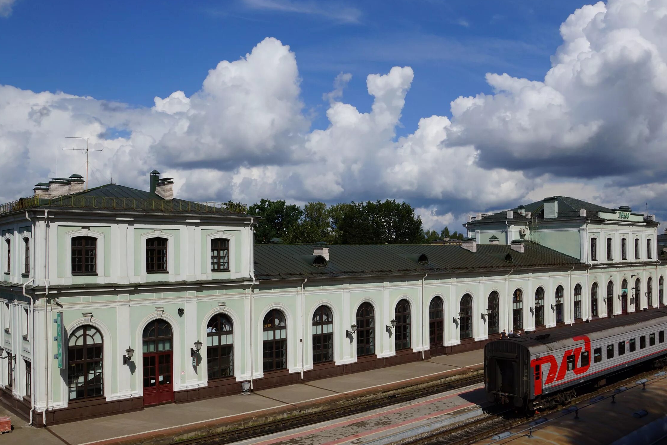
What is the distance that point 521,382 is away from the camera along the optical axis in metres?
22.1

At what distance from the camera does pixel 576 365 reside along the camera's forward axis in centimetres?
2423

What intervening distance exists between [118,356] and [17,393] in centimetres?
492

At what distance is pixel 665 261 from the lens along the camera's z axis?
192 ft

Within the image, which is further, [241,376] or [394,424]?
[241,376]

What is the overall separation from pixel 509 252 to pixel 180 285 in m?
26.7

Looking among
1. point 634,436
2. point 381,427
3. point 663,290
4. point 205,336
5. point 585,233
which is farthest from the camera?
point 663,290

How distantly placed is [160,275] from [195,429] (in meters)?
7.37

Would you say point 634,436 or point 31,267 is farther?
point 31,267

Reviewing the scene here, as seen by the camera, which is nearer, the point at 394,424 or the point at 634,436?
the point at 634,436

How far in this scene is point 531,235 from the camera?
54346 millimetres

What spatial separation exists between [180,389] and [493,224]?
120 feet

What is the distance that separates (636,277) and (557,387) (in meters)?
37.1

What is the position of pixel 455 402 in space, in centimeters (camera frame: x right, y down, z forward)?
(543, 800, 2573)

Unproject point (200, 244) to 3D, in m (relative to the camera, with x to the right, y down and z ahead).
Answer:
(-6.20, 1.05, 27.66)

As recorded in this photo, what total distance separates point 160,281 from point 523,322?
1074 inches

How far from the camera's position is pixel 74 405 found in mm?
24200

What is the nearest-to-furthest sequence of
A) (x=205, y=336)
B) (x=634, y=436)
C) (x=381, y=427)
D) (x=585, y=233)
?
(x=634, y=436), (x=381, y=427), (x=205, y=336), (x=585, y=233)

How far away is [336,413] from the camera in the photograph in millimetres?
24695

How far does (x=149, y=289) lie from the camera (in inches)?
1024

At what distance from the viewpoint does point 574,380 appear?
2429 cm

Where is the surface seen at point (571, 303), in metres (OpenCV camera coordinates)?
(19.44, 6.60, 46.79)

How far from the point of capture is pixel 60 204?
25117mm
